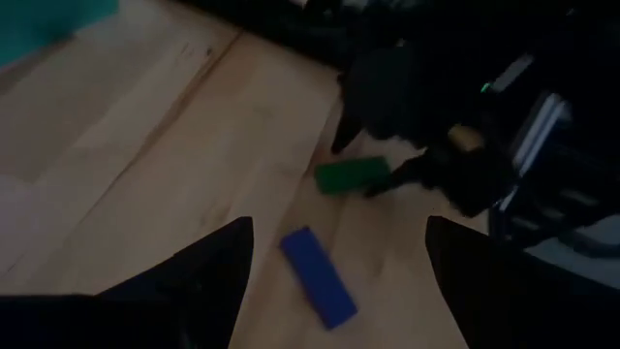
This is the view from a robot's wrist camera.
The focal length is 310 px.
For the fingers to line up with the loose blue block at pixel (x=320, y=276), the hand should shift 4 mm to the left.
The green block at pixel (x=351, y=174) is located 205 mm from the end effector's fingertips.
Along the gripper's pointing direction, the loose blue block at pixel (x=320, y=276) lies ahead of the fingertips by 104 mm.
